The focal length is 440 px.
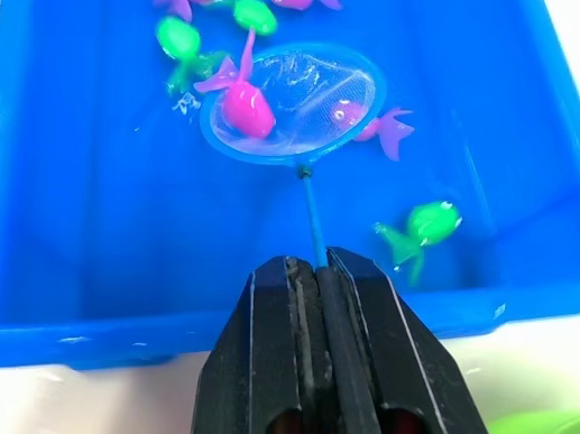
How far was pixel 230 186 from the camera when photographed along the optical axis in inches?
7.70

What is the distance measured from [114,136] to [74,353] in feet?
0.382

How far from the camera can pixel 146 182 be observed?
0.629ft

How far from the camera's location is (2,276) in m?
0.115

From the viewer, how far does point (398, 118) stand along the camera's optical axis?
0.216 metres

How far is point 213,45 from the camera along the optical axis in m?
0.220

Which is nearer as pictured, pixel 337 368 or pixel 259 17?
pixel 337 368

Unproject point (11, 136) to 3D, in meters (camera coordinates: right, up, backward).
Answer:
(-0.081, 0.023, -0.126)

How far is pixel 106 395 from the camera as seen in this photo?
165 millimetres

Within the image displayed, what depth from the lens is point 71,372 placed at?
0.166 metres

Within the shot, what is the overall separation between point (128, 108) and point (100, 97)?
13mm

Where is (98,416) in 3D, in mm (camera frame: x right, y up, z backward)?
(-73, -76, -163)

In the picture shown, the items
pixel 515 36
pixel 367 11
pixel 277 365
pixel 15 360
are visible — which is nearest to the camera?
pixel 277 365

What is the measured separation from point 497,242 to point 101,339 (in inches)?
6.41

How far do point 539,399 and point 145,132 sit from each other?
20.6cm

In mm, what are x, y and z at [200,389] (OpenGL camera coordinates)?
(-12, -24, -60)

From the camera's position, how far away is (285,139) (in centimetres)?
17.8

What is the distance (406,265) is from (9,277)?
0.145 meters

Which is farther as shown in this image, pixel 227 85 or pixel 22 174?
pixel 227 85

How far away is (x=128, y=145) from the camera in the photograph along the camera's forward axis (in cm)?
19.7

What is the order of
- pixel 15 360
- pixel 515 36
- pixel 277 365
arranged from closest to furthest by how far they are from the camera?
pixel 277 365 < pixel 15 360 < pixel 515 36

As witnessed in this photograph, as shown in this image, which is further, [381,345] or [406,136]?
[406,136]

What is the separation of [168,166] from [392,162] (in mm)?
102
